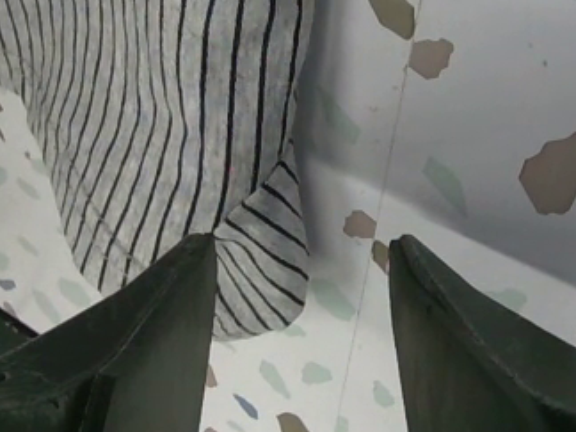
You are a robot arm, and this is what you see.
* **the spot at (575, 400) vs the spot at (63, 79) closest:** the spot at (575, 400)
* **which nearer the spot at (200, 125) vs the spot at (393, 402):** the spot at (200, 125)
* **the spot at (18, 130) camera range:** 9.5 in
